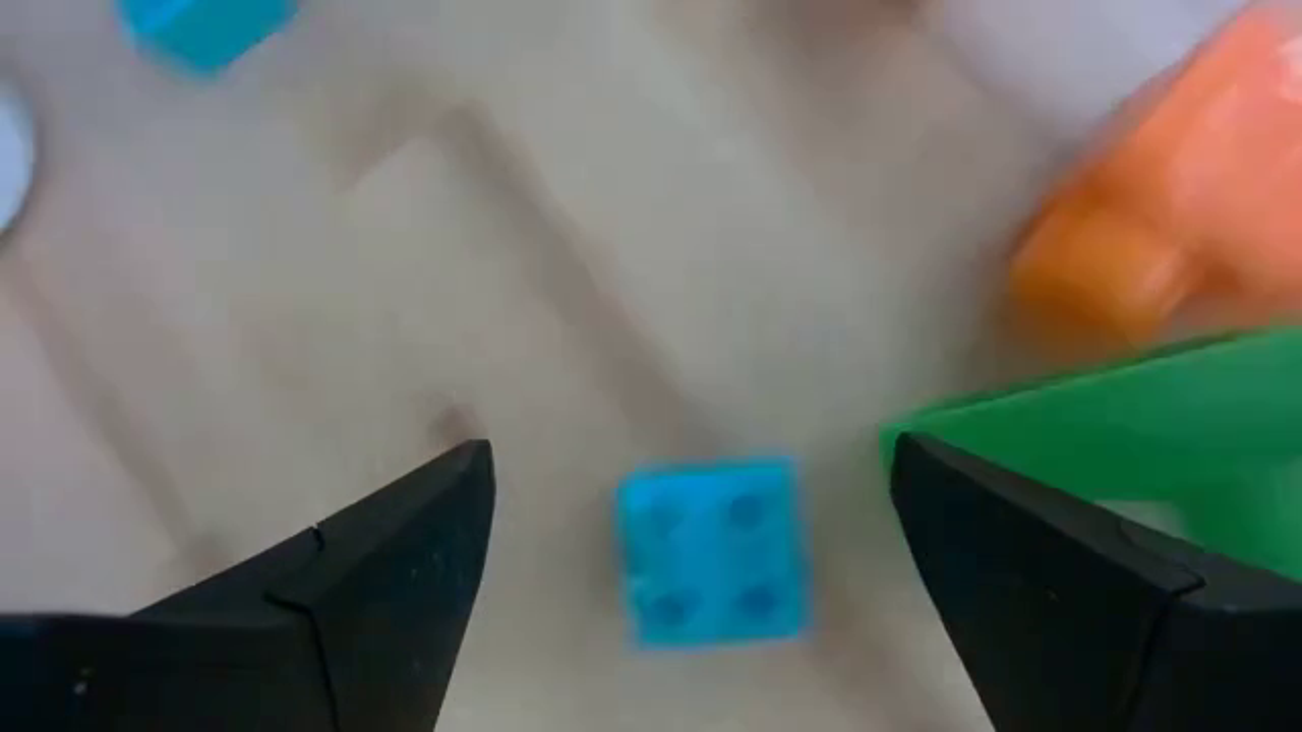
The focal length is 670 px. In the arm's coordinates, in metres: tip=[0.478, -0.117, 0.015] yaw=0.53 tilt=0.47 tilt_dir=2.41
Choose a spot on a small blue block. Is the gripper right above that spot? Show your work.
Small blue block: at (715, 550)
Spot straight below the gripper: (711, 473)
Offset right in the picture ≈ 0.000 m
Offset up in the picture ≈ -0.012 m
Picture right, in the arm's axes = (cos(yaw), sin(yaw)) = (cos(0.53), sin(0.53)) = (0.863, 0.506)
Picture up, in the arm's axes = (-sin(yaw), cos(yaw)) = (-0.506, 0.863)
Move = offset right × picture right + offset up × picture up = 0.000 × (0.863, 0.506) + (-0.012) × (-0.506, 0.863) = (0.006, -0.010) m
Goal = tip + move = (0.478, -0.117) + (0.006, -0.010) = (0.484, -0.127) m
Distance to move = √(0.006² + (-0.010)²) = 0.012 m
Lined up (within 0.02 m)? 0.012 < 0.02, so yes
